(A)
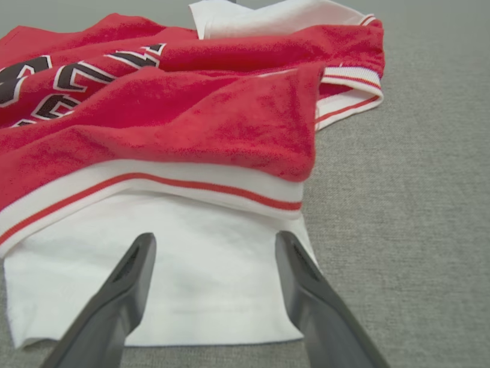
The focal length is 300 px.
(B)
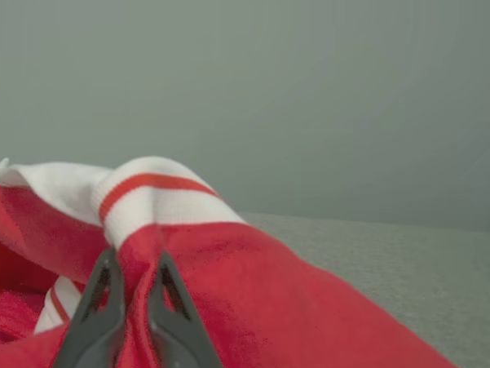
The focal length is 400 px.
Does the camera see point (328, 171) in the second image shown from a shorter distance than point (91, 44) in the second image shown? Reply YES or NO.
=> NO
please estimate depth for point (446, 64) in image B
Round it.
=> about 53 centimeters
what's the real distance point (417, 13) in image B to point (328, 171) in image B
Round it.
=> about 22 centimeters
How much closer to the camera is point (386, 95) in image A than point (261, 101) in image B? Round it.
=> 34 centimeters
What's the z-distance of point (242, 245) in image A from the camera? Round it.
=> about 13 centimeters
